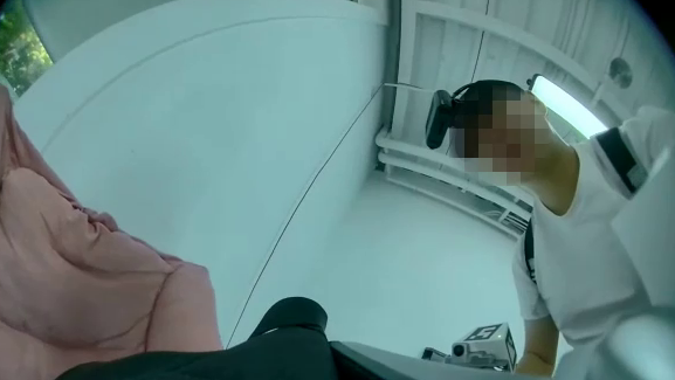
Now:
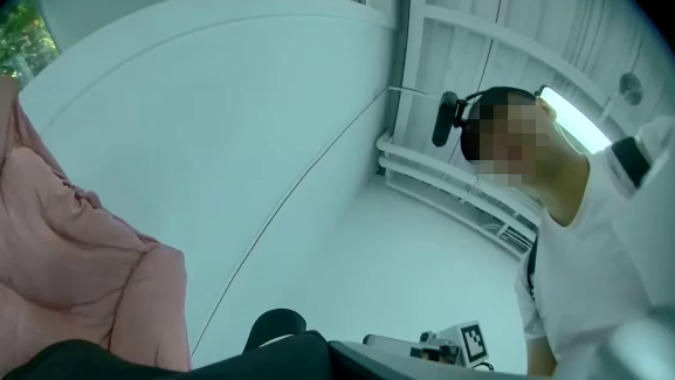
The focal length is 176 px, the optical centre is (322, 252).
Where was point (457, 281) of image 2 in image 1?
[465, 269]
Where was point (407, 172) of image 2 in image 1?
[407, 166]
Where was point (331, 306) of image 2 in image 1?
[346, 305]
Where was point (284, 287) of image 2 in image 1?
[299, 290]
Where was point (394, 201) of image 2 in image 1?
[396, 196]
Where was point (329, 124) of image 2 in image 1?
[334, 125]
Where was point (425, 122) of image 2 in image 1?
[421, 115]
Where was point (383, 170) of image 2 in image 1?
[382, 165]
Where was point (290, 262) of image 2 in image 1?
[303, 265]
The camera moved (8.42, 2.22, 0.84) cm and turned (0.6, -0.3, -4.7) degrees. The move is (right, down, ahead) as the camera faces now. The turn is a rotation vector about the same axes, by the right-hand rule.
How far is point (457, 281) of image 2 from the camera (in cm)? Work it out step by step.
In image 1: (465, 269)
Lens distortion: too large to triangulate
Estimated depth ≈ 128.7 cm
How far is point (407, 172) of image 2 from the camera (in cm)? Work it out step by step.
In image 1: (407, 166)
Lens distortion: too large to triangulate
Estimated depth ≈ 152.8 cm
